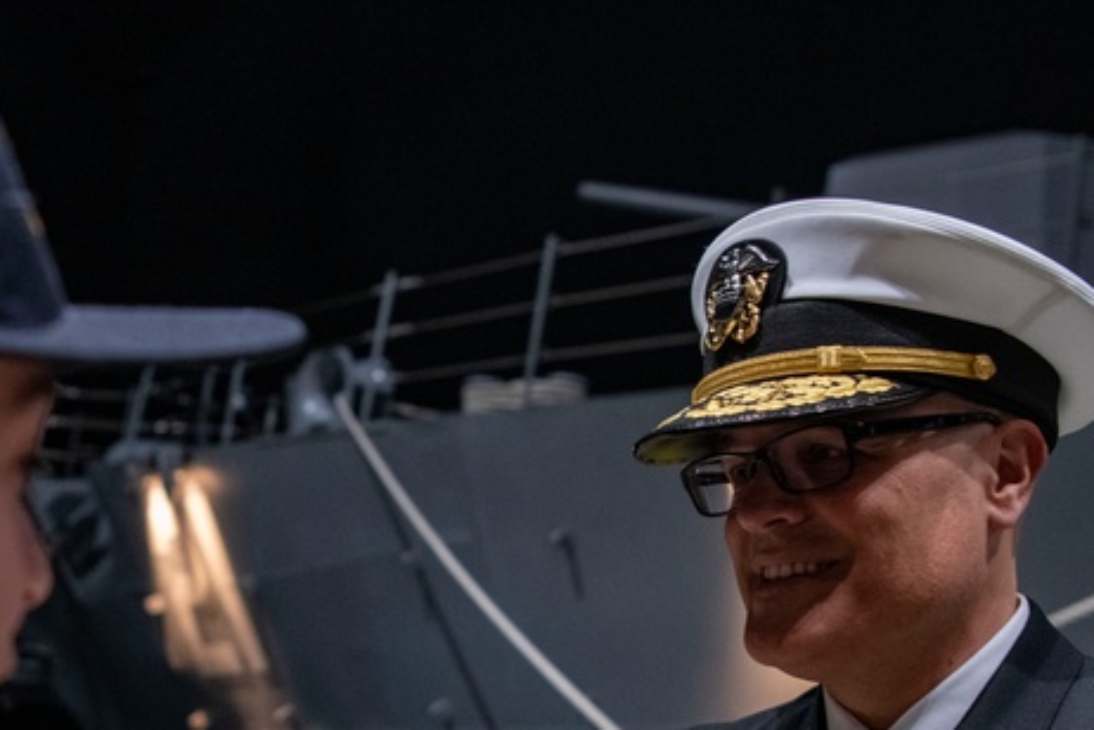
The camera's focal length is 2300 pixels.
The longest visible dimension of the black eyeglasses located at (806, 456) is 14 cm.
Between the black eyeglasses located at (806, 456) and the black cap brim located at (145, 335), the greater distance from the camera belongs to the black eyeglasses.
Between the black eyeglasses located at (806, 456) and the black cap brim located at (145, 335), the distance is 45 cm.
